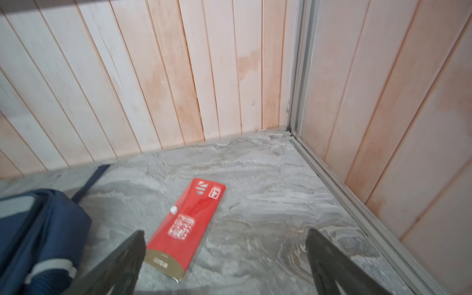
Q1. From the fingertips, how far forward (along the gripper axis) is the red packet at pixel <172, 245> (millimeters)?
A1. 101mm or so.

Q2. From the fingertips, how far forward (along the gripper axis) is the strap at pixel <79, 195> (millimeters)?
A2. 226mm or so.

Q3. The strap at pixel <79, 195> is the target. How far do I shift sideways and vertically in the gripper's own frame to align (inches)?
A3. The gripper should go 12.7in to the left and 6.9in down.

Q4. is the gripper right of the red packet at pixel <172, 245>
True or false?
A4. True.

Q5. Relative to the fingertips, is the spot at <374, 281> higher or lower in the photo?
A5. The spot at <374, 281> is lower in the photo.

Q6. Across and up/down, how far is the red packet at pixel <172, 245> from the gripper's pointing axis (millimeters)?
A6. Go 77mm to the left and 158mm down.

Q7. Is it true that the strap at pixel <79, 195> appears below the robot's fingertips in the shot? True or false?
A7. False.

